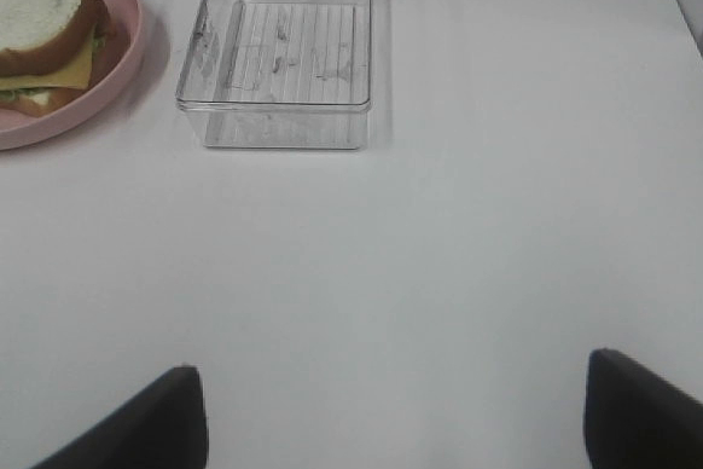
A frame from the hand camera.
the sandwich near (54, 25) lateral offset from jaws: Left: 230 millimeters.
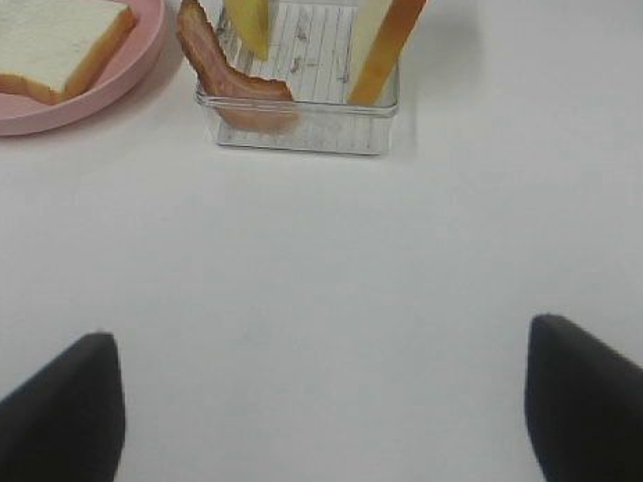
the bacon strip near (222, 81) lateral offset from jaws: Left: 53 millimeters.
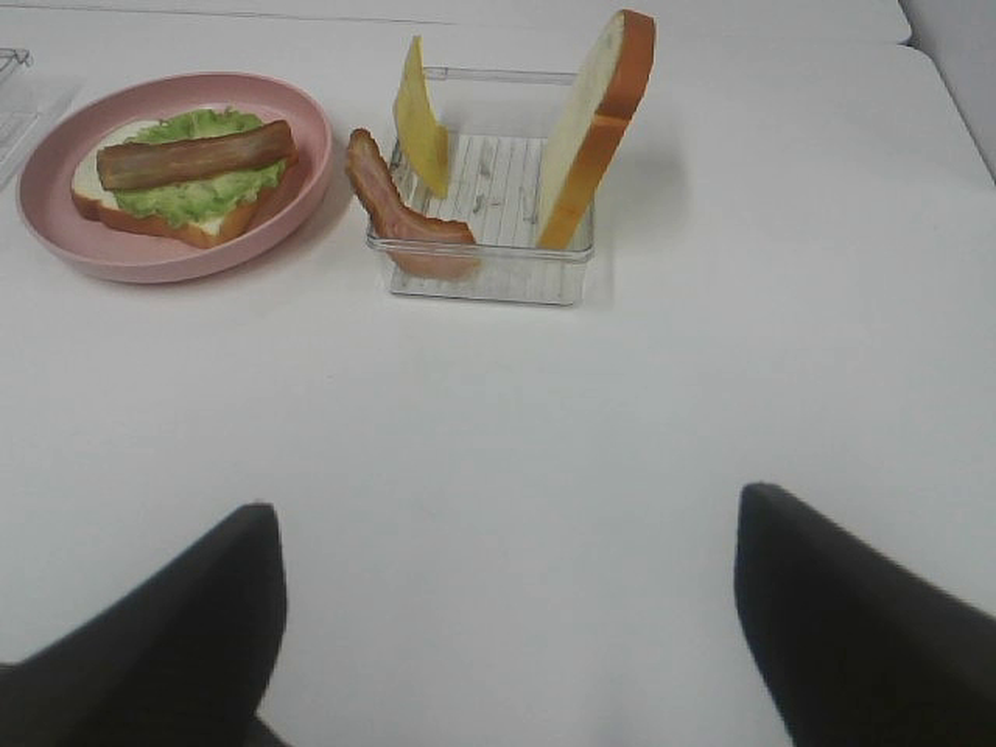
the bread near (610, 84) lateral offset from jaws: Right: 67 millimeters.
